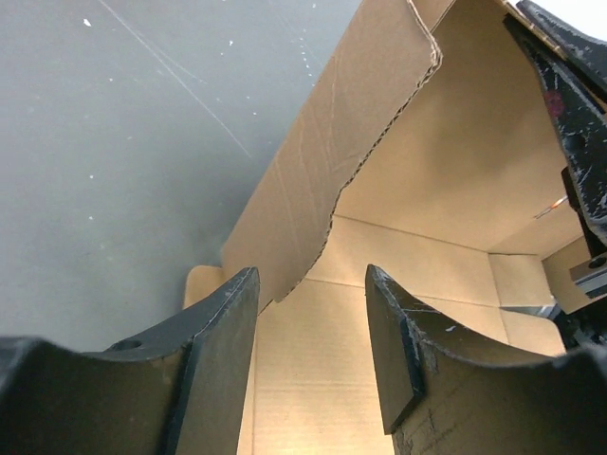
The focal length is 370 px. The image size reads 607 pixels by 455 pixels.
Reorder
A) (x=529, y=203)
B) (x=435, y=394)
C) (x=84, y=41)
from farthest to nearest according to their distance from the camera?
1. (x=529, y=203)
2. (x=84, y=41)
3. (x=435, y=394)

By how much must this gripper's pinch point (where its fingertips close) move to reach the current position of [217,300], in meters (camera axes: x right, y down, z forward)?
(-0.027, 0.002, -0.042)

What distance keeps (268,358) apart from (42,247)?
0.471 ft

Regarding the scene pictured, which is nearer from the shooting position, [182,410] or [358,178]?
[182,410]

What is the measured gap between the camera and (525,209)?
32.3 centimetres

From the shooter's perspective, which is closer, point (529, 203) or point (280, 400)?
point (280, 400)

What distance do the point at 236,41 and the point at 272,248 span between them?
24.2 centimetres

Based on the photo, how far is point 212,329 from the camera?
0.086m

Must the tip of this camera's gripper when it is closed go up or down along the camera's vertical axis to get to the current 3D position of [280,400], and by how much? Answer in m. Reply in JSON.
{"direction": "down", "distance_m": 0.086}

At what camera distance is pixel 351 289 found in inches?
11.15

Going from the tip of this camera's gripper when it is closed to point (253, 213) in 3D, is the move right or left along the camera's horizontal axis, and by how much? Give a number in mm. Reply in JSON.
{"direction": "left", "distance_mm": 31}

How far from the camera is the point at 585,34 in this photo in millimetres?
152

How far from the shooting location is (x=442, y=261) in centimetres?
34.6

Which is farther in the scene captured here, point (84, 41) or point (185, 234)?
point (84, 41)

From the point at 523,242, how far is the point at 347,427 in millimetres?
260

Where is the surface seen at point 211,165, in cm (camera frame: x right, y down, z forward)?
(-7.1, -4.6, 27.2)

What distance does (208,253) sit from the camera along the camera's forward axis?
244mm

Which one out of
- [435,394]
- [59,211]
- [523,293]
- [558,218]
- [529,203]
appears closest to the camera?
[435,394]

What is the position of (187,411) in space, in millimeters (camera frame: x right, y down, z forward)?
(-22, 34, 68)

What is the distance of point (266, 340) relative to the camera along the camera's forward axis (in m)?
0.236

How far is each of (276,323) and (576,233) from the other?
317mm

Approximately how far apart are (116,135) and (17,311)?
0.122m

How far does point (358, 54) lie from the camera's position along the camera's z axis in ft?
0.470

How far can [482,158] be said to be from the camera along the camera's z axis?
10.49 inches

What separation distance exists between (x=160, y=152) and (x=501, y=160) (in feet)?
0.799

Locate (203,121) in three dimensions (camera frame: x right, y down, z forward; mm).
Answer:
(-80, -82, 283)

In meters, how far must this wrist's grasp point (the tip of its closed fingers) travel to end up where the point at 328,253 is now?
0.139
